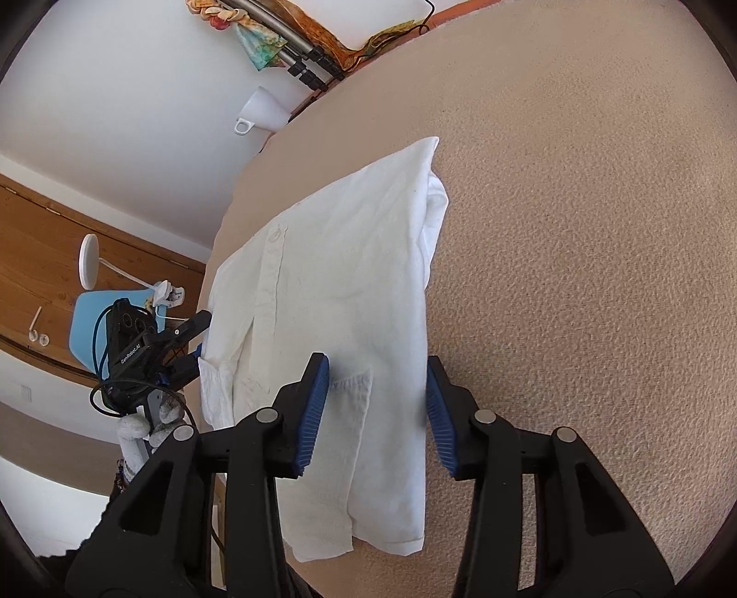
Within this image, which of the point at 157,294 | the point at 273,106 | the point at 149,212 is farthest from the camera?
the point at 149,212

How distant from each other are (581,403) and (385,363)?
0.084m

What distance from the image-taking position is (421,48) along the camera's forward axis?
8.65 inches

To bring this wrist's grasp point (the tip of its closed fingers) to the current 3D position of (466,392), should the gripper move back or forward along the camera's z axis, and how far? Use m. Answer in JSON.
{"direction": "back", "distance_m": 0.043}

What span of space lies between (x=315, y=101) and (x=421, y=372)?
0.443 m

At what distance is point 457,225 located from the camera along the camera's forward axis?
137 mm

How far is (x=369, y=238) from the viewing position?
15.3 centimetres

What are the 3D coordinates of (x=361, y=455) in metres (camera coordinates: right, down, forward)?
(-0.004, 0.077, 0.115)

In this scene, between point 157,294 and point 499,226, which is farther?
point 157,294

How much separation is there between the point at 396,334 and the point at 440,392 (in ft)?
0.125

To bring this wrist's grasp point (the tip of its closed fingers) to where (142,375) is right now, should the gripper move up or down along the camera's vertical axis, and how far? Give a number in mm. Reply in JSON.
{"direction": "down", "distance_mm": 52}

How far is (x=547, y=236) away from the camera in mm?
103

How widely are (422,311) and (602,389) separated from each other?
0.082m

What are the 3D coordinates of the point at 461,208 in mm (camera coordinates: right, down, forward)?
(47, -42, 138)

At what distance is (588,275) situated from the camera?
0.086 m

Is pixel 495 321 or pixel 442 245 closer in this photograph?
pixel 495 321

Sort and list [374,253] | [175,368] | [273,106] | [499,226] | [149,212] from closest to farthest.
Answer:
[499,226]
[374,253]
[175,368]
[273,106]
[149,212]

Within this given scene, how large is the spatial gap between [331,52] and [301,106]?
0.131 m

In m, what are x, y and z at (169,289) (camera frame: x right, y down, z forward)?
(-0.522, 0.000, 0.608)

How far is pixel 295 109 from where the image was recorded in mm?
490

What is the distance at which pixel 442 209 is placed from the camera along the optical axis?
0.142 m

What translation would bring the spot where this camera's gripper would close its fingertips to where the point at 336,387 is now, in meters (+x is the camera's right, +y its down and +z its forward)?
(-0.017, 0.011, 0.004)

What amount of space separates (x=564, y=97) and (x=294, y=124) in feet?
1.347

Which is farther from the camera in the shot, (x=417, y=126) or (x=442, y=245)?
(x=417, y=126)

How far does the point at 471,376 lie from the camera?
0.363 feet

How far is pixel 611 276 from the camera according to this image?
0.078 meters

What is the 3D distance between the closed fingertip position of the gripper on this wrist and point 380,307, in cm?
2.9
